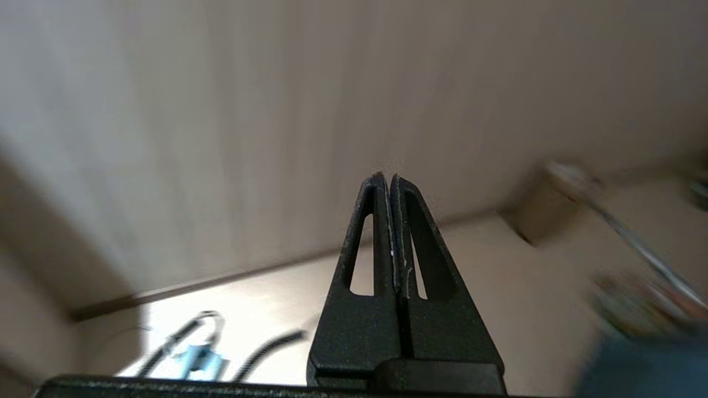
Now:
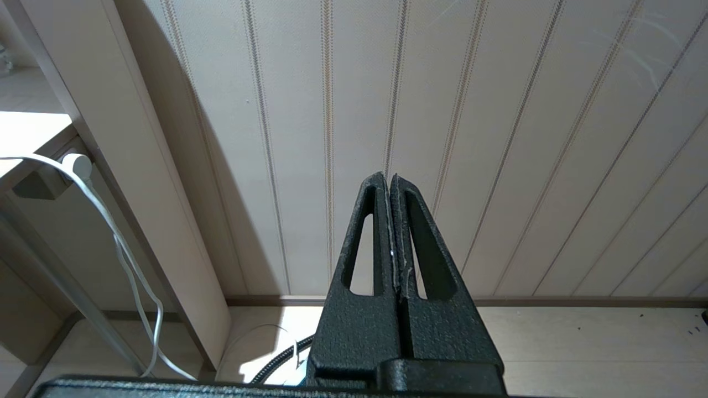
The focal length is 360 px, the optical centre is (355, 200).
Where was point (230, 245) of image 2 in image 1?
[58, 252]
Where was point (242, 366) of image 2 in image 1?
hidden
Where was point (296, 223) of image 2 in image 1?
[141, 213]
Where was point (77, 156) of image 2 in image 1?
out of view
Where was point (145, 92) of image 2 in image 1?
out of view
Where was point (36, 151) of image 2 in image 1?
out of view
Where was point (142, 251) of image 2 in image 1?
out of view
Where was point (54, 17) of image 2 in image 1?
out of view
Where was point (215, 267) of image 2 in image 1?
[42, 281]
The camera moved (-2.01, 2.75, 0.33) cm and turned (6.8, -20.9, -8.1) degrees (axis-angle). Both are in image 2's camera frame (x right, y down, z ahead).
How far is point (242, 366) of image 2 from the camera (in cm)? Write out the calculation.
Same point in image 1: hidden, so can't triangulate
Depth by eye ~ 95.5 cm
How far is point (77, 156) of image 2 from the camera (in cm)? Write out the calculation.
Same point in image 1: out of view, so can't triangulate
Depth by eye ~ 43.9 cm
